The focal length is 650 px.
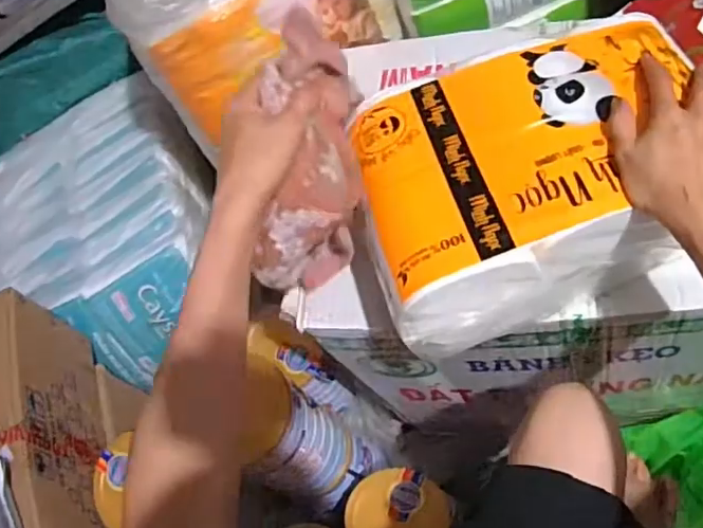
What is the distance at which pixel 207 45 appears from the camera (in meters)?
0.672

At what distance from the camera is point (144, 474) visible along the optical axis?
1.104ft

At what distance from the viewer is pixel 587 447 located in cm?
47.2

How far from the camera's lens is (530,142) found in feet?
1.467

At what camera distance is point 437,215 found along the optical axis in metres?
0.451

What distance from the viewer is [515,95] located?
47.3cm

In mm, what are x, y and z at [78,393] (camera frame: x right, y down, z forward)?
(-398, 189, 866)

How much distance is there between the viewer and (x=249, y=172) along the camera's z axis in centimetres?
43.3

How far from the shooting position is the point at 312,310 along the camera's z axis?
57.6 centimetres

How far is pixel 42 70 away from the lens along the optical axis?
1.183 meters

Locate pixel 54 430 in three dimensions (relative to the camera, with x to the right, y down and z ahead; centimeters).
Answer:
(-39.5, 22.0, 76.8)
